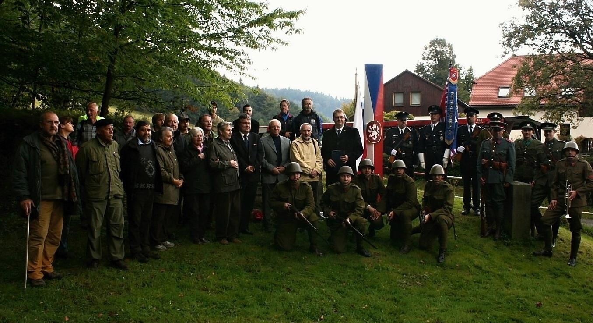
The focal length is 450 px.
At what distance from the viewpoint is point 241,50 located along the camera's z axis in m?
10.3

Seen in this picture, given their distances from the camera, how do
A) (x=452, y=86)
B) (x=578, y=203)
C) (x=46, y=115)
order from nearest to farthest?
(x=46, y=115)
(x=578, y=203)
(x=452, y=86)

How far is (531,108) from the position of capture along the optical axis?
23.0 m

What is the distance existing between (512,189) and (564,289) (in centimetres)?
241

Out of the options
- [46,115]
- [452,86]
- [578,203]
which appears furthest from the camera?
[452,86]

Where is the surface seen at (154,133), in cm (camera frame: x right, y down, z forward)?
(-243, -47, 770)

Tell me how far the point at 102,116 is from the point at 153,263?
4.53 meters

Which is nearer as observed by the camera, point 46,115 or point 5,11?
point 46,115

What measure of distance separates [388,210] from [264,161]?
2.56 metres

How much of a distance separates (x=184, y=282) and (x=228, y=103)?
5.43m

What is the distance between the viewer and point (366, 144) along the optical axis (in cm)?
992

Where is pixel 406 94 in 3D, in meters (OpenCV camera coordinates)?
(9.90, -6.00, 40.66)

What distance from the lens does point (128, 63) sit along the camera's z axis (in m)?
8.99

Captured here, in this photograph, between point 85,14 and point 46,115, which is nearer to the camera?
point 46,115

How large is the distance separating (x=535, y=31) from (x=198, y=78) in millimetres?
19473

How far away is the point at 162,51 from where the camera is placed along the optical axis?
905cm

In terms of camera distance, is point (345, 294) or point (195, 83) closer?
point (345, 294)

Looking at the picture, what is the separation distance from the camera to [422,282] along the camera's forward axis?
7.13 meters

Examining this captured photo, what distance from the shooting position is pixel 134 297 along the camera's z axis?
5.78 m

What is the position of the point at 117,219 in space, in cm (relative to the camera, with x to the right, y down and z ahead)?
(-259, 84, 654)

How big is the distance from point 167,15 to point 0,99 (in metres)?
5.73

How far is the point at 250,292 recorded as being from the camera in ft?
20.7

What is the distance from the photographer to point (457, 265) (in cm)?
785
